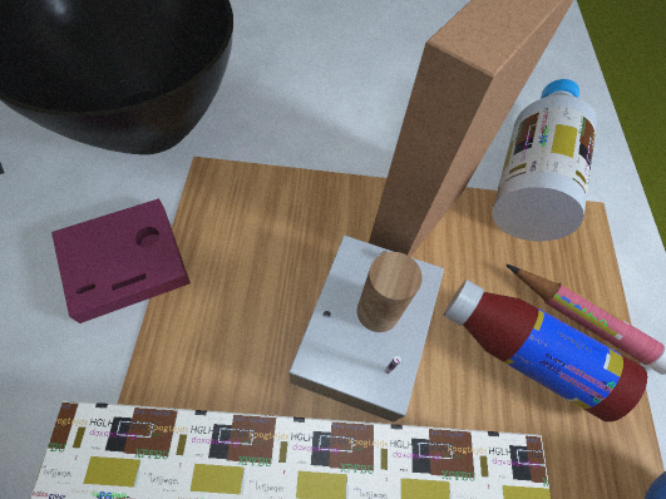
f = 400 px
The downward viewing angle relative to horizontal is 60°.
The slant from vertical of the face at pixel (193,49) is 33°.
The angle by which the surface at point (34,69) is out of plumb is 30°.
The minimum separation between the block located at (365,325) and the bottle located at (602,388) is 1.1 cm.
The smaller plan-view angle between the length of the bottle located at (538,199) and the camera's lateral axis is 69°.
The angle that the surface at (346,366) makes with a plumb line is 90°.
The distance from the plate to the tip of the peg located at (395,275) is 5.4 cm.
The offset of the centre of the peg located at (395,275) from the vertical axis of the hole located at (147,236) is 17.7 cm.
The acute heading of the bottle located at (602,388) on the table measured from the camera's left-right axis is 32°.
